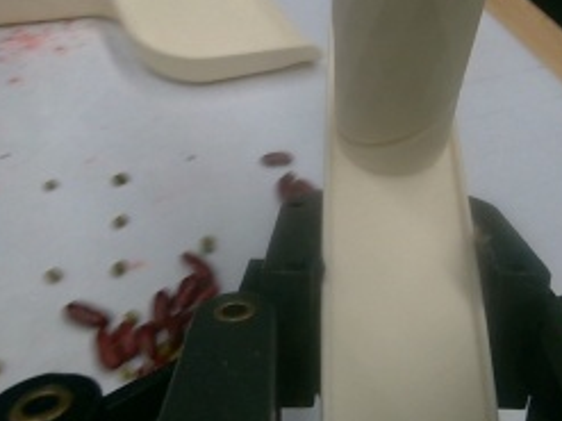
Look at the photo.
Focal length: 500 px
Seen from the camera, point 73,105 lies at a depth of 25.8 cm.
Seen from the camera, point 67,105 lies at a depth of 25.7 cm.
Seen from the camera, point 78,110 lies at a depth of 25.6 cm.
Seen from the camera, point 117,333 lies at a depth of 18.8 cm.
